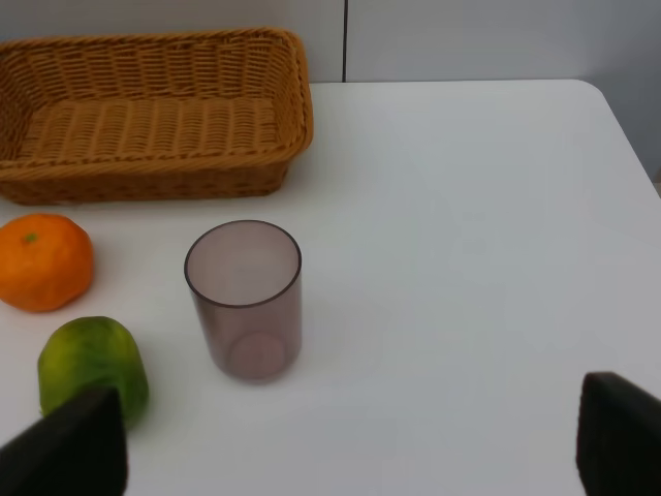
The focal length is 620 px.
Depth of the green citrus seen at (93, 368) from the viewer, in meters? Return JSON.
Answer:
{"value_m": 0.367}
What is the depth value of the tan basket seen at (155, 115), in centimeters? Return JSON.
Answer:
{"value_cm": 64.5}
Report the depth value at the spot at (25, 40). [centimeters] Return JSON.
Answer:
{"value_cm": 60.8}
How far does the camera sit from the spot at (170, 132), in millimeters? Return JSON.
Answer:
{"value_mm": 625}
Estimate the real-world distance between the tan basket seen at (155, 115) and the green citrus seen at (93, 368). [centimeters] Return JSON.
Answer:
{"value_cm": 35.1}
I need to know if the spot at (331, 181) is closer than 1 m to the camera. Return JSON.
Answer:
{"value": true}
